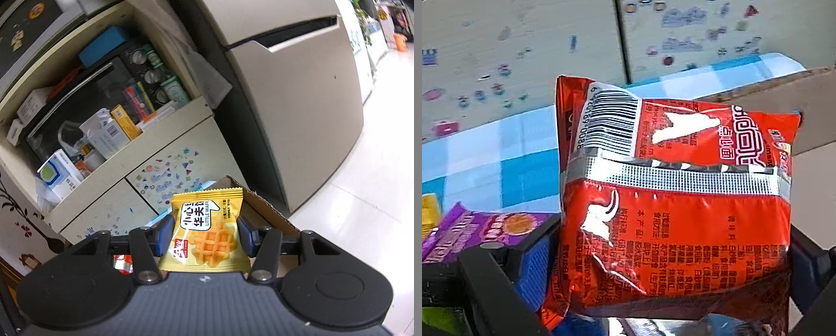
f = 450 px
Compute the norm of the vector from the red snack packet at pixel (678,190) to the spot at pixel (626,307). Answer in m. No need to be exact. Number only. -> 0.03
So which is further, the red snack packet at pixel (678,190) or the blue checked cloth at pixel (473,142)? -> blue checked cloth
Which has the larger distance to the camera, the spot at pixel (511,7) or the spot at pixel (725,269)? -> spot at pixel (511,7)
